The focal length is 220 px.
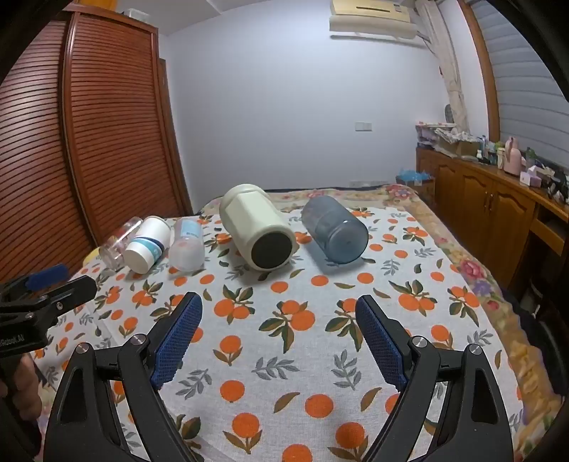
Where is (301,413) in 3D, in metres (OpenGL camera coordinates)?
(0.017, -0.129, -0.119)

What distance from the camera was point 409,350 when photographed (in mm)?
63

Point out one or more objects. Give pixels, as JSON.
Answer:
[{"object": "glass", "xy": [119, 243]}]

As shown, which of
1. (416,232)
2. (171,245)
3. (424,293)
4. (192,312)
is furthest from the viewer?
(416,232)

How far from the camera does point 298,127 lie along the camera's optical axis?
75.95 inches

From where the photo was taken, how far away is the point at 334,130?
189.3 cm

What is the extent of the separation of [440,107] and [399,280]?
8.087 feet

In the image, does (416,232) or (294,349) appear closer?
(294,349)

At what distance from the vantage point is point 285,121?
1.913 meters

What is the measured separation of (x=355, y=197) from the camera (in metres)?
1.249

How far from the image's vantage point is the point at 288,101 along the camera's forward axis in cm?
180.8

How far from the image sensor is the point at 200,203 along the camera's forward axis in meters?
2.473

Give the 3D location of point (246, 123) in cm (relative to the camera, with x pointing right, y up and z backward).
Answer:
(-31.8, 112.1, -196.7)

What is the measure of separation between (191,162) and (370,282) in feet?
7.997

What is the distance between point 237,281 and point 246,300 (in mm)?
39

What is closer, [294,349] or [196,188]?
[294,349]

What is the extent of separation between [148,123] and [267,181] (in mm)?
1421

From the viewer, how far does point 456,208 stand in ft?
4.086
